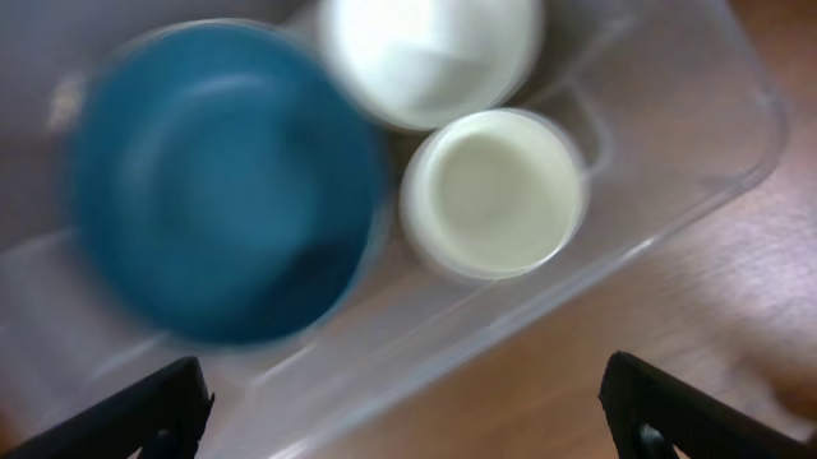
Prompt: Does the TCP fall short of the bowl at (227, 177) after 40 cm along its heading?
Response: No.

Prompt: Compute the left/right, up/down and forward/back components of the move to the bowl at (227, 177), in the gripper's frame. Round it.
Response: 13 cm left, 3 cm down, 22 cm forward.

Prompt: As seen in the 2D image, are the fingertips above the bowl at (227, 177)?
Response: No.

